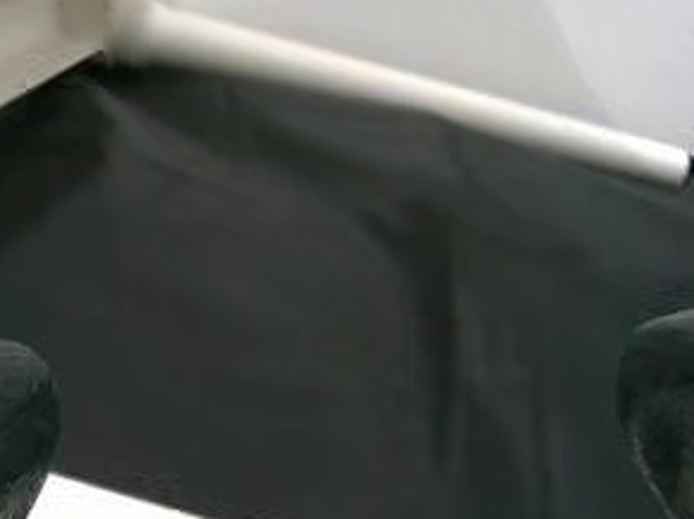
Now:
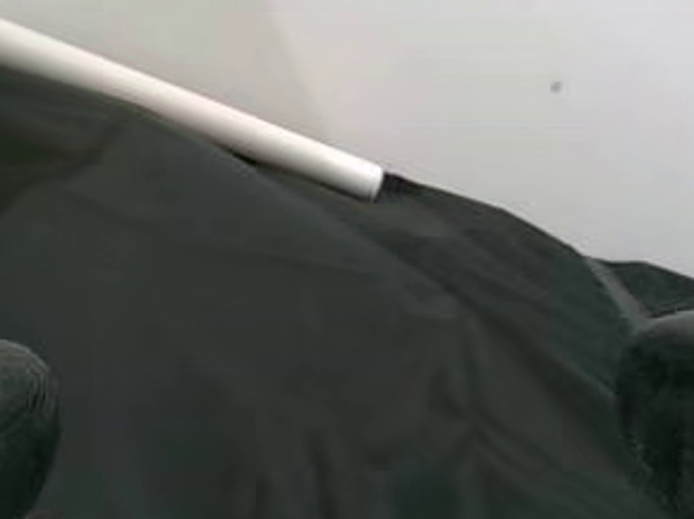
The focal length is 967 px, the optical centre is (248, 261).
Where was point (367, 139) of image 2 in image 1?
[655, 121]
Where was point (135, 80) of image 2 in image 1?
[415, 86]
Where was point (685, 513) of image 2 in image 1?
on the gripper
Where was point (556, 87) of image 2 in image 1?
out of view
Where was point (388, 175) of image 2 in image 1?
out of view
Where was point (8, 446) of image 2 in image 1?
on the gripper
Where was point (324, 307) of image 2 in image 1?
out of view
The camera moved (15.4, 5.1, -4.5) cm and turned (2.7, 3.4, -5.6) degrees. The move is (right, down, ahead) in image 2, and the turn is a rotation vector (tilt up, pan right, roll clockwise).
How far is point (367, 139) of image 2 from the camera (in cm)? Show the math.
Match in image 1: (655, 121)
Lens distortion: small
With the camera's turn undone = (655, 121) rotated by (-2.7, -3.4, 5.6) degrees = (596, 206)
Parallax in x = 596 - 367 = 229 px
Pixels from centre = 596 - 248 = 348 px
Depth = (focal length * move right - pixels from centre * move ahead) / parallax = (967 * 15.4 - 348 * (-4.5)) / 229 = (14891.8 - (-1566)) / 229 = 16457.8 / 229 = 71.9 cm
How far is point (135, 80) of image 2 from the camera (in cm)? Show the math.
Match in image 1: (415, 86)
Lens distortion: small
With the camera's turn undone = (415, 86) rotated by (-2.7, -3.4, 5.6) degrees = (369, 148)
Parallax in x = 369 - 135 = 234 px
Pixels from centre = 369 - 248 = 121 px
Depth = (focal length * move right - pixels from centre * move ahead) / parallax = (967 * 15.4 - 121 * (-4.5)) / 234 = (14891.8 - (-544.5)) / 234 = 15436.3 / 234 = 66.0 cm
